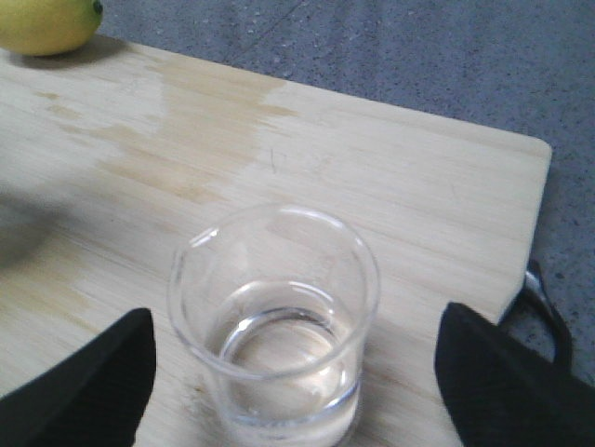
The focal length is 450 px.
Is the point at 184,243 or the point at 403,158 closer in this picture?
the point at 184,243

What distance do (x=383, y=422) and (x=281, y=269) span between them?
5.8cm

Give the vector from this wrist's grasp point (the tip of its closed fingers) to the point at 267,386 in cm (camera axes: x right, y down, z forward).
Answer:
(-1.2, 2.3, 2.9)

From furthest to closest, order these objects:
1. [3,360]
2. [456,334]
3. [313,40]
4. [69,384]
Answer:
[313,40], [3,360], [456,334], [69,384]

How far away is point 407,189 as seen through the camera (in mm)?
212

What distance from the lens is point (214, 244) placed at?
11.9 cm

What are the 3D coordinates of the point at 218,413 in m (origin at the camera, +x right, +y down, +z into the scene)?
(-0.025, 0.061, 0.141)

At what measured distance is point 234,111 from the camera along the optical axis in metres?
0.27

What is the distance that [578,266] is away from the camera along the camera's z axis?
20.0cm

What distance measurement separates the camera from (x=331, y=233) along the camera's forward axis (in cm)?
13.9

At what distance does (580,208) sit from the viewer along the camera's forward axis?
0.741 ft

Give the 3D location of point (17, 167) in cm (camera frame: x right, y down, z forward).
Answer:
(-14.3, -2.3, 23.2)

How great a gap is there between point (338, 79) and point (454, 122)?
103 millimetres

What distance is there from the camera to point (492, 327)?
0.10 meters

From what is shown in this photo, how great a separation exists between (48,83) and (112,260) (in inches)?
6.53

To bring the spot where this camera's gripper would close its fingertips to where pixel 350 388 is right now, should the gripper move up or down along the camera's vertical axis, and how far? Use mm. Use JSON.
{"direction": "down", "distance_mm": 24}

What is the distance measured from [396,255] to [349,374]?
0.06 metres

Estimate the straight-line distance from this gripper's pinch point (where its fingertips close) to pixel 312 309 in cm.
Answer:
5.0

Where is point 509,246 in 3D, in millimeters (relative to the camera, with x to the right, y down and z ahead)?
(84, 13, 185)

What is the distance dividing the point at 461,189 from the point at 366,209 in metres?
0.05

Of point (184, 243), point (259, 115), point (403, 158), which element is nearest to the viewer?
point (184, 243)

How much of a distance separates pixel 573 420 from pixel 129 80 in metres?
0.29

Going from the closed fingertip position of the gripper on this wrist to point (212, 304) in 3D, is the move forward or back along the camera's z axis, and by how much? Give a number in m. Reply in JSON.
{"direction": "forward", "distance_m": 0.020}

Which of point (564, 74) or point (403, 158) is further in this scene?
point (564, 74)

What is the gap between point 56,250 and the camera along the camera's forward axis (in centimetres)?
19.1

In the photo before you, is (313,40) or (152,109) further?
(313,40)

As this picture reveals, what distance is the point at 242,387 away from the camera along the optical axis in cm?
14.6
